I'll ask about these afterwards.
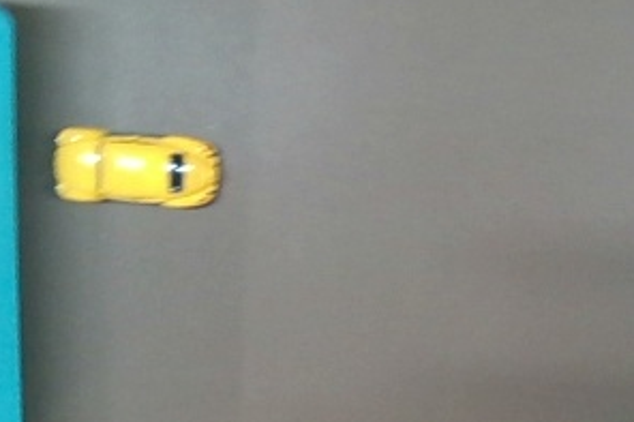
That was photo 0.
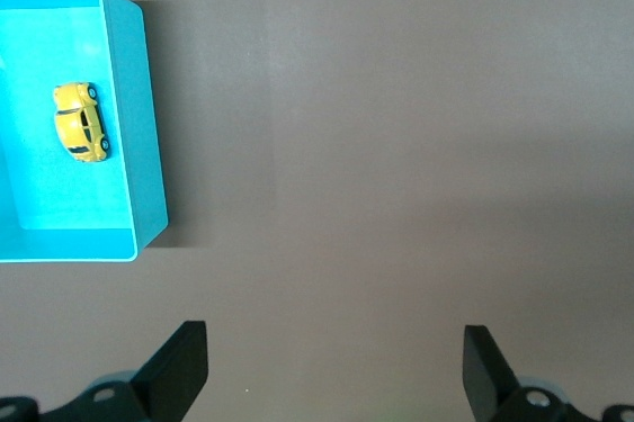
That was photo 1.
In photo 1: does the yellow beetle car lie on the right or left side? left
